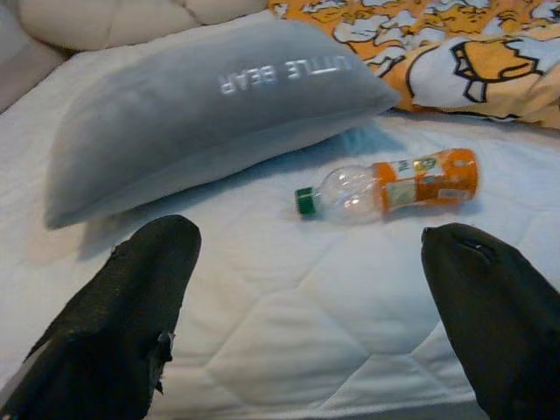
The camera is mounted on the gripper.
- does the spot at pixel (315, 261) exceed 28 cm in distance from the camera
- Yep
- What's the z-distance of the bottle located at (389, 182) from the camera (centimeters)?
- Around 35.2 cm
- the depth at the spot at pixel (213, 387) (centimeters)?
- Around 33.9 cm
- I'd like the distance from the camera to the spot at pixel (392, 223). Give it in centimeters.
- Around 37.2 cm
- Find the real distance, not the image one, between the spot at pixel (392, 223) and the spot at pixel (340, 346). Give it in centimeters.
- Around 13.4 cm
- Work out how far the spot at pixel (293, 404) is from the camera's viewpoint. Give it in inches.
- Around 13.6 in
